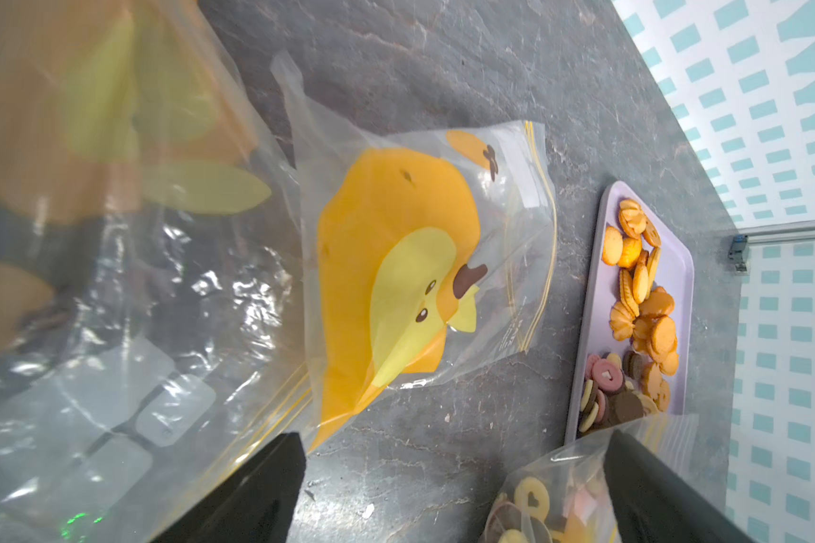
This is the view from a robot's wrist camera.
the ziploc bag near <429, 220> lateral offset:
0.3 inches left
the ziploc bag near <429, 220> range from camera:
4.7 inches
